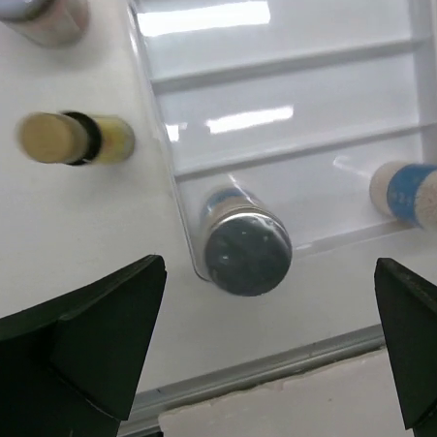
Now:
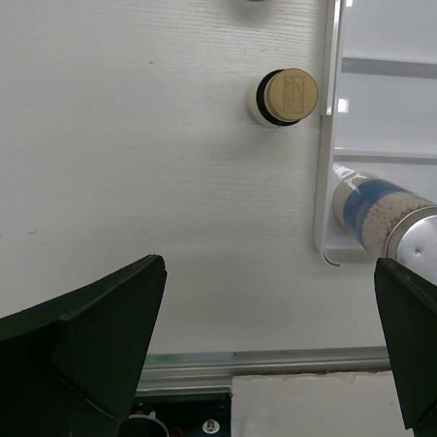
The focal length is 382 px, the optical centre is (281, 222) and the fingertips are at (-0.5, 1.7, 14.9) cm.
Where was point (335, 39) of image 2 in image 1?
[139, 66]
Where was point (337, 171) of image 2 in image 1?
[189, 190]
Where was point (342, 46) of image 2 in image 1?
[149, 72]
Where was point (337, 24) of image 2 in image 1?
[137, 52]
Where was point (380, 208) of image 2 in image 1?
[207, 219]
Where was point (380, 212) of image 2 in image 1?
[207, 223]
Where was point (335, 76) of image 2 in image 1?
[150, 101]
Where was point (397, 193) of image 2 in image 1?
[226, 199]
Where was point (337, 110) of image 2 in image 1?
[166, 132]
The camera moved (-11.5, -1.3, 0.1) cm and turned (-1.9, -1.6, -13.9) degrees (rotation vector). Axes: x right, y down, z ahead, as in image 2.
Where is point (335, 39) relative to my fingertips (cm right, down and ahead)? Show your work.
In image 1: (139, 66)
Lens distortion: small
With the camera's turn undone = (139, 66) rotated by (1.9, 1.6, 13.9) degrees = (192, 24)
Parallax in x = 192 - 335 = -143 px
Pixels from centre = 192 - 281 = -89 px
Depth = (focal length * move right - pixels from centre * move ahead) / parallax = (382 * (-11.5) - (-89) * 0.1) / (-143) = (-4393 - (-8.9)) / (-143) = -4384.1 / (-143) = 30.7 cm
Right of the camera ≈ 4.4 cm
Down from the camera ≈ -14.8 cm
From the fingertips = (right, down, depth) - fingertips = (4.4, -14.8, 30.7) - (-0.5, 1.7, 14.9) = (4.9, -16.5, 15.8) cm
Is that point where the fingertips would close? no
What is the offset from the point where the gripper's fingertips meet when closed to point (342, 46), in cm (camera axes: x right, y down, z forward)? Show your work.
In image 1: (149, 72)
Lens distortion: small
With the camera's turn undone = (149, 72) rotated by (1.9, 1.6, 13.9) degrees = (200, 32)
Parallax in x = 200 - 342 = -142 px
Pixels from centre = 200 - 281 = -81 px
Depth = (focal length * move right - pixels from centre * move ahead) / parallax = (382 * (-11.5) - (-81) * 0.1) / (-142) = (-4393 - (-8.1)) / (-142) = -4384.9 / (-142) = 30.9 cm
Right of the camera = (x - centre x) * depth / focal length = (342 - 281) * 30.9 / 382 = 4.9 cm
Down from the camera = (y - centre y) * depth / focal length = (46 - 222) * 30.9 / 382 = -14.2 cm
From the fingertips = (right, down, depth) - fingertips = (4.9, -14.2, 30.9) - (-0.5, 1.7, 14.9) = (5.4, -15.9, 16.0) cm
Is that point where the fingertips would close? no
